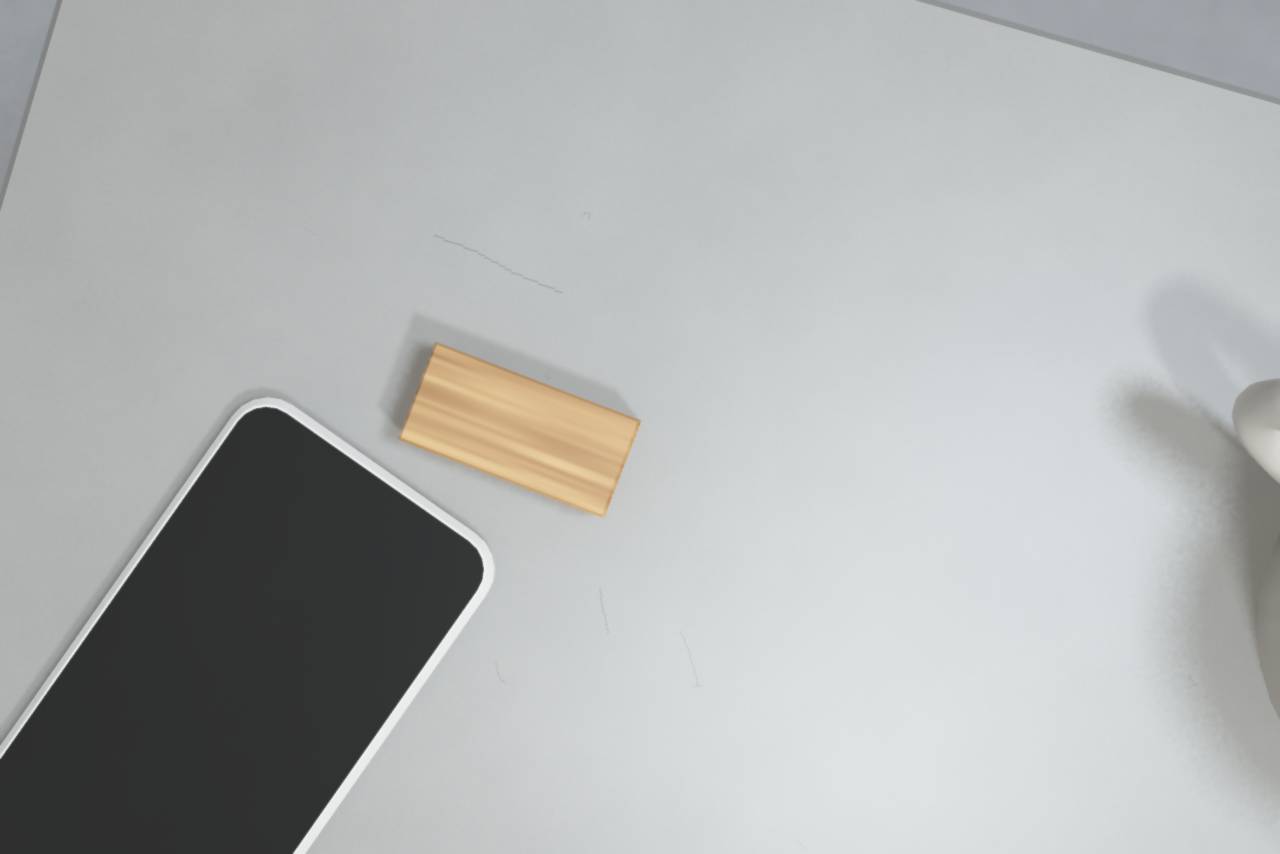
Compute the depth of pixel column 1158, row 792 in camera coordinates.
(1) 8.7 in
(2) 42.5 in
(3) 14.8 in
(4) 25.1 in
3

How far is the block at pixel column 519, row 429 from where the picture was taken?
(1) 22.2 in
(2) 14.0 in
2

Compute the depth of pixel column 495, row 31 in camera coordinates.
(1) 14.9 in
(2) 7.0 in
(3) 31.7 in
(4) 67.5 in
1

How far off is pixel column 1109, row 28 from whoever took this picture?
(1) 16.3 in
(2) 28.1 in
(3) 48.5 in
3

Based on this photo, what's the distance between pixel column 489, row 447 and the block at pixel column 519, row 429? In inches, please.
0.3 in

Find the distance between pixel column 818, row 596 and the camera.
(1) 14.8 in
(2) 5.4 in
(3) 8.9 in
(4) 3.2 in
1

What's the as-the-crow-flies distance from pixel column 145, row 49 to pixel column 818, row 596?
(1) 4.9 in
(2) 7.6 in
2

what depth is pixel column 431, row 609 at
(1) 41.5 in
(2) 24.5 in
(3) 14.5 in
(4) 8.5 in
3

